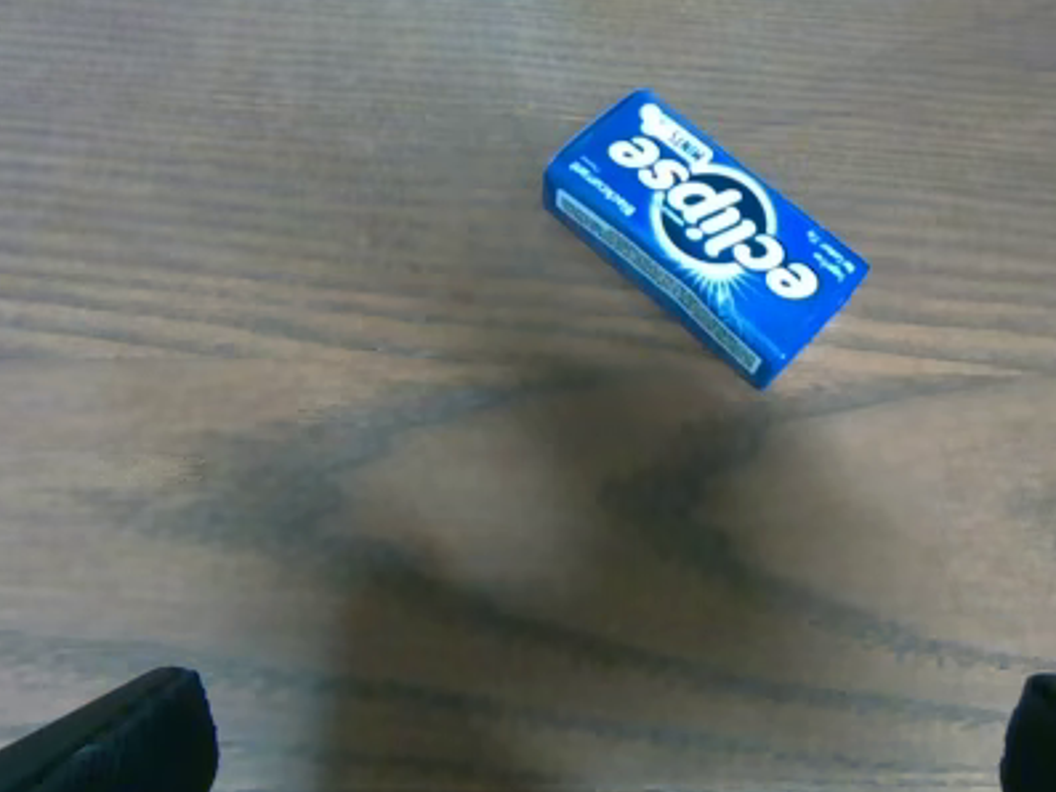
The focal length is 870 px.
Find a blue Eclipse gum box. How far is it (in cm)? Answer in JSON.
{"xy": [692, 227], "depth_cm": 20.9}
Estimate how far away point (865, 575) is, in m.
0.205
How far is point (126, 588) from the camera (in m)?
0.192
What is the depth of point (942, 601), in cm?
20.4
